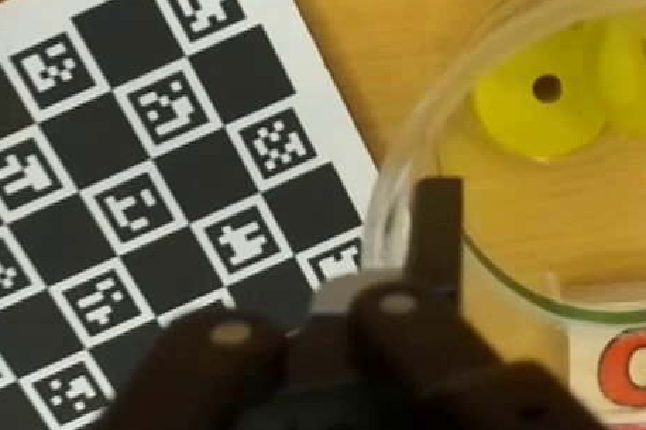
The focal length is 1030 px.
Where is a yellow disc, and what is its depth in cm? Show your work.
Position in the image: (535, 99)
Edge pixels: (486, 130), (594, 76)
Apparent size = √((594 - 486)² + (130 - 76)²) = 121 px
Physical size ≈ 3.0 cm
Distance = focal length × physical size / apparent size = 1030 × 3.0 / 121 = 25.5 cm
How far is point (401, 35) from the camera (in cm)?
26.5
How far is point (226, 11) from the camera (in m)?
0.252
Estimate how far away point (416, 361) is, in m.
0.109
